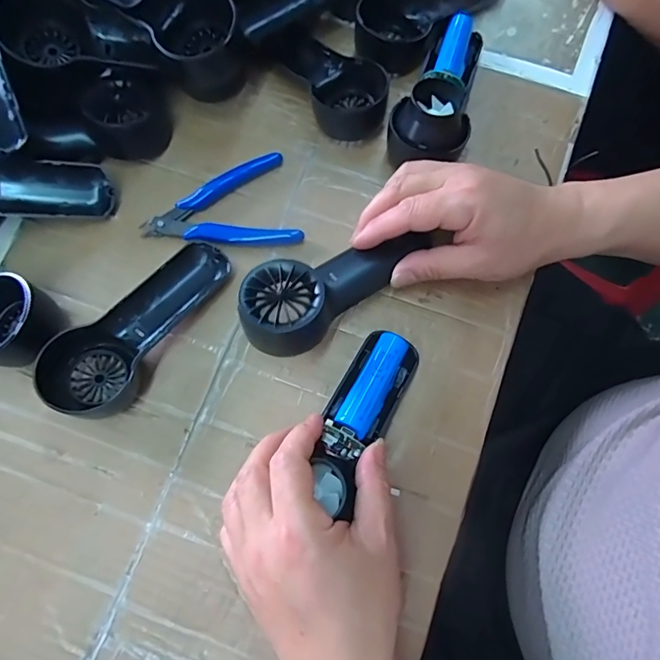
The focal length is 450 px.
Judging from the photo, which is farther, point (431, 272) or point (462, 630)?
point (462, 630)

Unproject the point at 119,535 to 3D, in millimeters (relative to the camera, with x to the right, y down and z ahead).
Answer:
(-142, 140, 307)

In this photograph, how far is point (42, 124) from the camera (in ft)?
1.179

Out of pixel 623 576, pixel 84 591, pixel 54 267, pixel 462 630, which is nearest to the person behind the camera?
pixel 623 576

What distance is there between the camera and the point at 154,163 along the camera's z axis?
383 millimetres

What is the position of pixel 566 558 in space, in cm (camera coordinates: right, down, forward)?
(15.1, 14.6, 28.1)

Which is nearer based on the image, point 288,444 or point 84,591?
point 288,444

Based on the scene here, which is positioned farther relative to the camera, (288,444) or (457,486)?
(457,486)

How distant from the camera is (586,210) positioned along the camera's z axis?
29.7cm

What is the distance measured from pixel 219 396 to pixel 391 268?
155mm

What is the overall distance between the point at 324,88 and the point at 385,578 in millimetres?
364

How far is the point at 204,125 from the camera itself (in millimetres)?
392

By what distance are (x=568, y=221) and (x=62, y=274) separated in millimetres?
370

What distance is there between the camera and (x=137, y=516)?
1.018 feet

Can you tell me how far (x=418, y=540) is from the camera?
302 mm

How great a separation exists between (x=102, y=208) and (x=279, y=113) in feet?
0.542

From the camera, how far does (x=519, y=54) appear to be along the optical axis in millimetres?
403

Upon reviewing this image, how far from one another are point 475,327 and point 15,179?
366mm

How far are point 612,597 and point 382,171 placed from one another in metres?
0.333

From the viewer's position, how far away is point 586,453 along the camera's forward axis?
30.5 centimetres

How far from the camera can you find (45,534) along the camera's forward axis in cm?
30.6

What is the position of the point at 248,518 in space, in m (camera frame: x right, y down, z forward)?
(-0.045, 0.105, 0.249)

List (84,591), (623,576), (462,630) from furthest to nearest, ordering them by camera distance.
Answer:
(462,630), (84,591), (623,576)
